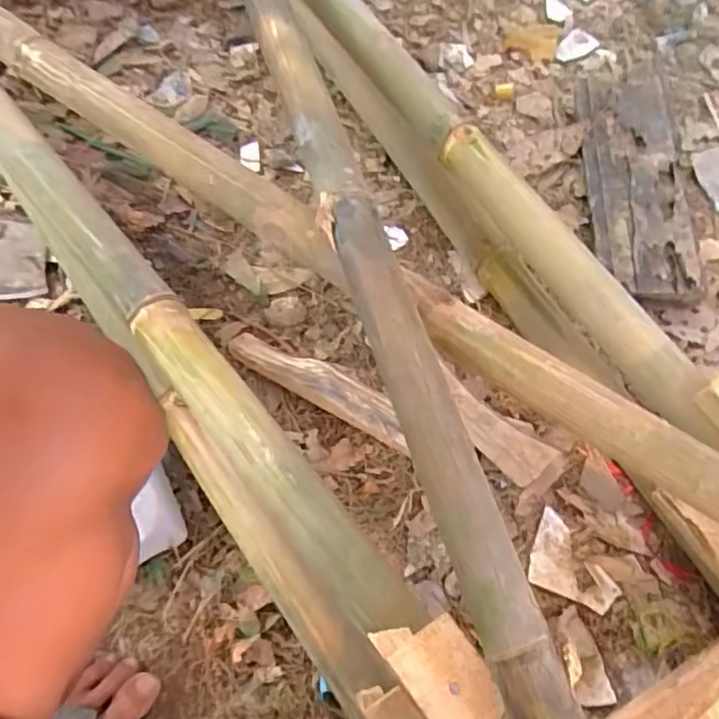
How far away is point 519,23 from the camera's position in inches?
40.10

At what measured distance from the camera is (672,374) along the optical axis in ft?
1.830

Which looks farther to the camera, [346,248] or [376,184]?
[376,184]

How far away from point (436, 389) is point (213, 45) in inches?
30.79

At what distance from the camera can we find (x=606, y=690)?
0.555 meters

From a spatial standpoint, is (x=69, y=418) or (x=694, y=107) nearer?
(x=69, y=418)

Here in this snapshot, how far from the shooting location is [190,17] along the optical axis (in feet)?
3.400

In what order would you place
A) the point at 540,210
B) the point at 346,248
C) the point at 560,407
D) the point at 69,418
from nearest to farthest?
the point at 69,418 < the point at 560,407 < the point at 346,248 < the point at 540,210

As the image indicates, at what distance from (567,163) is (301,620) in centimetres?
69.2

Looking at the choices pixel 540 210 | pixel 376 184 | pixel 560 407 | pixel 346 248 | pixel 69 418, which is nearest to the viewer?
pixel 69 418

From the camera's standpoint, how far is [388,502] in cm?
65.3

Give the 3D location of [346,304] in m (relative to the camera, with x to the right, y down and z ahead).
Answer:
(-0.014, -0.068, 0.780)

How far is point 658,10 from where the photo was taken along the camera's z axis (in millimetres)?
978

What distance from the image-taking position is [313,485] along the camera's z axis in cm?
53.9

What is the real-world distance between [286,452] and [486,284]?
359 mm

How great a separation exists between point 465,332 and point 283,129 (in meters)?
0.546

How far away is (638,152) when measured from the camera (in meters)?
0.802

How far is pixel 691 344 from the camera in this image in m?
0.702

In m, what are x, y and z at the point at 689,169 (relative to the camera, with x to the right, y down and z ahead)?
(0.468, -0.268, 0.832)

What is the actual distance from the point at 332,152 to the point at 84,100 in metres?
0.321

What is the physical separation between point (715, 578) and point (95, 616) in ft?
1.797

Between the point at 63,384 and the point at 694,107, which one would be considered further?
the point at 694,107

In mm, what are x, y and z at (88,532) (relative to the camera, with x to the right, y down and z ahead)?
(-124, 81, 289)
